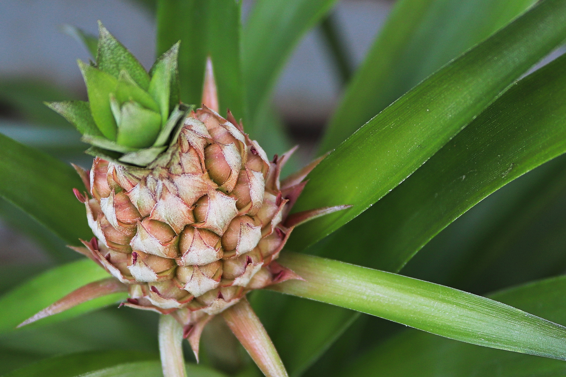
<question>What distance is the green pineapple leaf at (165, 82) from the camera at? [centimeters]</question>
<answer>It's 24.9 cm away.</answer>
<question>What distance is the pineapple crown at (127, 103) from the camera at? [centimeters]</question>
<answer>It's 23.5 cm away.</answer>
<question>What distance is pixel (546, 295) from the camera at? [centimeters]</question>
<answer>It's 30.0 cm away.</answer>
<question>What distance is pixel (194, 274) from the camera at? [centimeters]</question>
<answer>It's 26.0 cm away.</answer>
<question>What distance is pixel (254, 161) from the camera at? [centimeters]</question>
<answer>It's 27.2 cm away.</answer>
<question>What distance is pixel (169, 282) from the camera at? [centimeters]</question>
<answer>It's 27.0 cm away.</answer>
